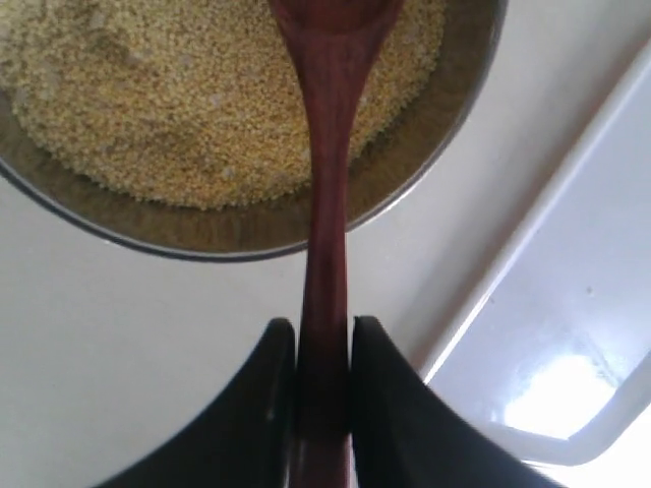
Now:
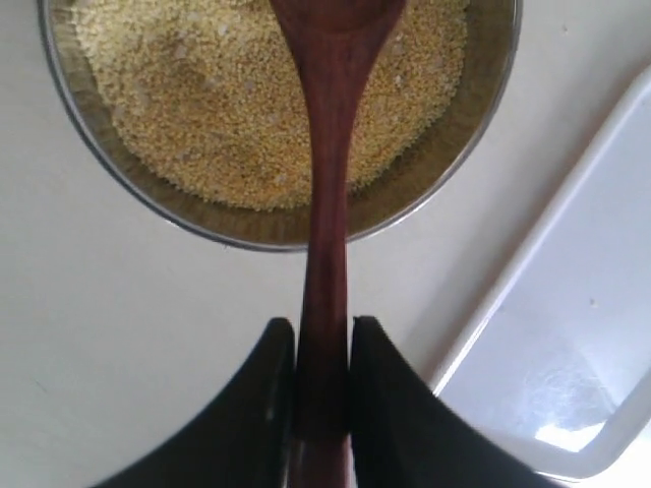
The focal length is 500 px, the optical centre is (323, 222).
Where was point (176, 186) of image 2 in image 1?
[99, 184]
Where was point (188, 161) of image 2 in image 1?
[113, 153]
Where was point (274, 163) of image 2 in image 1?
[220, 153]
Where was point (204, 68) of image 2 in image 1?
[128, 40]
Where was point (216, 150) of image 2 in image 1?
[147, 140]
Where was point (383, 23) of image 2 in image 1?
moved
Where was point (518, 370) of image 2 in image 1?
[509, 360]
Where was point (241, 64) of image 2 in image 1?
[174, 34]
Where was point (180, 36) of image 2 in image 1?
[95, 0]
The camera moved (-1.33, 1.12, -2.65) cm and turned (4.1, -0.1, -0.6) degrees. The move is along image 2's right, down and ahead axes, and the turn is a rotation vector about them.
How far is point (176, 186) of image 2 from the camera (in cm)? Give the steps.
Match in image 1: (99, 184)
Lens distortion: small
With the camera's turn undone = (99, 184) rotated by (-4.1, 0.1, 0.6) degrees = (101, 218)
Shift in x = 101 - 176 = -75 px
Pixels from centre = 101 - 323 = -222 px
Depth = (focal length * move right - pixels from centre * move ahead) / shift = (500 * (-1.33) - (-222) * (-2.65)) / (-75) = (-665 - 588.3) / (-75) = -1253.3 / (-75) = 16.7 cm
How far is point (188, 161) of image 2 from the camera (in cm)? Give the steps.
Match in image 1: (113, 153)
Lens distortion: small
With the camera's turn undone = (113, 153) rotated by (-4.1, 0.1, 0.6) degrees = (116, 187)
Shift in x = 116 - 188 = -72 px
Pixels from centre = 116 - 323 = -207 px
Depth = (focal length * move right - pixels from centre * move ahead) / shift = (500 * (-1.33) - (-207) * (-2.65)) / (-72) = (-665 - 548.55) / (-72) = -1213.55 / (-72) = 16.9 cm
